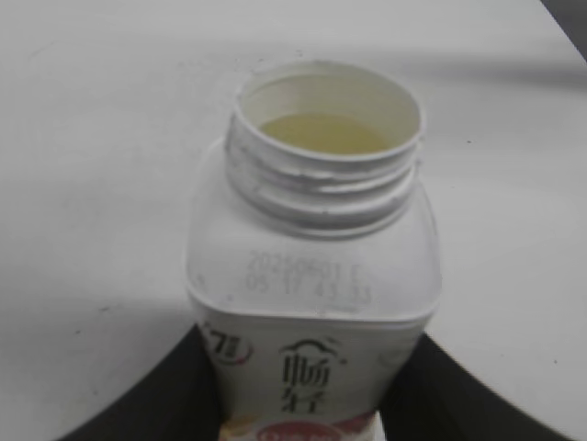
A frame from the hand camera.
Estimate depth: the spot at (339,413).
9.9 cm.

From this vantage point, how far off is the spot at (459,145)?
25.9 cm.

Straight-line distance, the spot at (26,407) to the spot at (508,325)?
17.0 cm.

